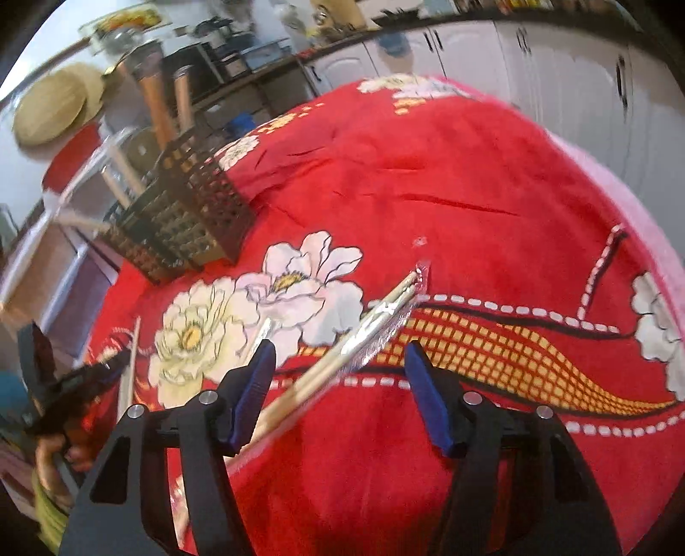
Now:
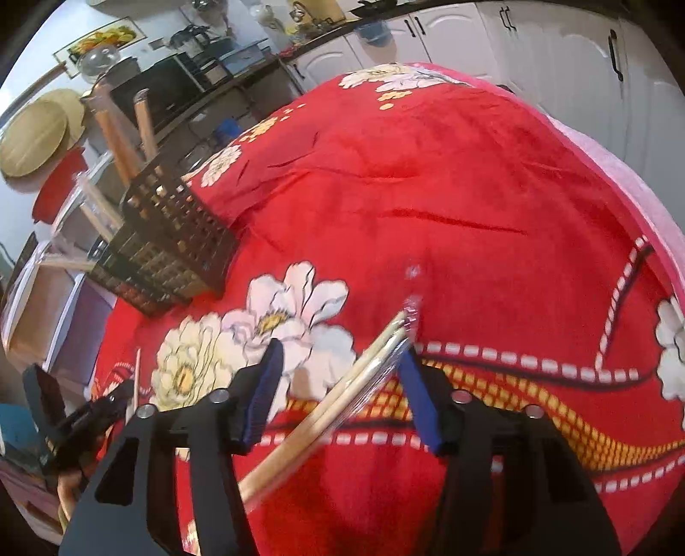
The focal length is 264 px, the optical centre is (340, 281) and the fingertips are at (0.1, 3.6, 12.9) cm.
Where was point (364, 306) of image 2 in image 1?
[375, 267]
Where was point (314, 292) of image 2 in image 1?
[331, 255]
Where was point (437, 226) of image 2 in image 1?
[443, 208]
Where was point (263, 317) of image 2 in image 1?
[279, 277]
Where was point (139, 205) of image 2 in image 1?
[171, 168]
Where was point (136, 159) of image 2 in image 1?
[171, 128]
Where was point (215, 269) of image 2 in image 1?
[232, 238]
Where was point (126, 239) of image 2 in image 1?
[154, 197]
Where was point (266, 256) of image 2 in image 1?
[285, 227]
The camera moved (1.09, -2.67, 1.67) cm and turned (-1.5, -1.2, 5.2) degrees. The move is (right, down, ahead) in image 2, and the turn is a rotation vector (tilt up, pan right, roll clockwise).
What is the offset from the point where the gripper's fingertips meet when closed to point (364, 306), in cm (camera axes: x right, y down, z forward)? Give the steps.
Same point in image 1: (375, 267)
Lens distortion: small
Without the rotation = (375, 267) rotated by (1.5, 1.2, -5.2) degrees = (379, 257)
Shift in y = 257 - 306 = -49 px
Pixels from centre = 257 - 281 = -24 px
Depth = (focal length * move down - pixels from centre * move ahead) / shift = (264 * (-2.67) - (-24) * 1.67) / (-49) = (-704.88 - (-40.08)) / (-49) = -664.8 / (-49) = 13.6 cm
Right of the camera = (x - centre x) * depth / focal length = (364 - 340) * 13.6 / 264 = 1.2 cm
Down from the camera = (y - centre y) * depth / focal length = (306 - 281) * 13.6 / 264 = 1.3 cm
From the fingertips = (right, down, depth) - fingertips = (1.2, 1.3, 13.6) - (0.1, 3.6, 12.9) = (1.1, -2.3, 0.7) cm
If I closed now, would that point be between the fingertips? no
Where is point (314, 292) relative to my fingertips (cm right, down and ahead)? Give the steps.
Same point in image 1: (331, 255)
Lens distortion: small
Without the rotation = (331, 255) rotated by (1.5, 1.2, -5.2) degrees = (334, 249)
Shift in y = 249 - 292 = -43 px
Pixels from centre = 249 - 281 = -32 px
Depth = (focal length * move down - pixels from centre * move ahead) / shift = (264 * (-2.67) - (-32) * 1.67) / (-43) = (-704.88 - (-53.44)) / (-43) = -651.44 / (-43) = 15.1 cm
Right of the camera = (x - centre x) * depth / focal length = (314 - 340) * 15.1 / 264 = -1.5 cm
Down from the camera = (y - centre y) * depth / focal length = (292 - 281) * 15.1 / 264 = 0.6 cm
From the fingertips = (right, down, depth) - fingertips = (-1.5, 0.6, 15.1) - (0.1, 3.6, 12.9) = (-1.6, -3.0, 2.2) cm
If I closed now, would that point be between the fingertips? no
